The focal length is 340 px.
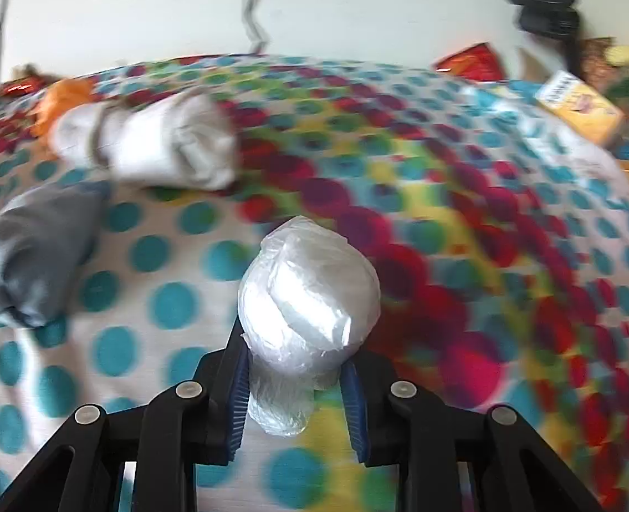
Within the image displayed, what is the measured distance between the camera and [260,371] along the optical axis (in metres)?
0.10

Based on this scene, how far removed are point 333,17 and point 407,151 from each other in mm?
196

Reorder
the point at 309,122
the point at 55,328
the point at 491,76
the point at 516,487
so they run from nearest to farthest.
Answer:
the point at 516,487, the point at 55,328, the point at 309,122, the point at 491,76

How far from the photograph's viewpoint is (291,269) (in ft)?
0.33

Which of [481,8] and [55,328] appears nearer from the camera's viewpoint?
[55,328]

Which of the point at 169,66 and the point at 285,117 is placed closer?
the point at 285,117

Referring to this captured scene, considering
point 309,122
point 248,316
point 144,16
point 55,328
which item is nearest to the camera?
point 248,316

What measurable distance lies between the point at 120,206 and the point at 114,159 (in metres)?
0.03

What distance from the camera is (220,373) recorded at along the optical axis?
8.5 centimetres

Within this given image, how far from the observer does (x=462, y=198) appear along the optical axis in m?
0.20

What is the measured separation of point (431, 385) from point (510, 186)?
0.17m

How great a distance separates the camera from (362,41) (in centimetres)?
32.3

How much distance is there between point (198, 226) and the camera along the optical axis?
0.18m

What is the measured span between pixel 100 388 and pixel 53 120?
198 mm

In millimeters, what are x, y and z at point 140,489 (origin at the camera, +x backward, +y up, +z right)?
(-44, -41, -29)

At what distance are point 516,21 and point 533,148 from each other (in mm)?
168

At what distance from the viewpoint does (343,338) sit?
0.308 feet

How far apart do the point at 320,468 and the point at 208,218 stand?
138 mm

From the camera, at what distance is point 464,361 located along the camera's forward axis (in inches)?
5.46

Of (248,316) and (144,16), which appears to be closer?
(248,316)

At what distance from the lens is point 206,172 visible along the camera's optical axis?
17.3cm

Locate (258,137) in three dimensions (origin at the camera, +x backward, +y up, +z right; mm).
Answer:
(-232, 85, -40)

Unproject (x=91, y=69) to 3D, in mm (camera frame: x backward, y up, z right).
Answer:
(-312, 231, -276)
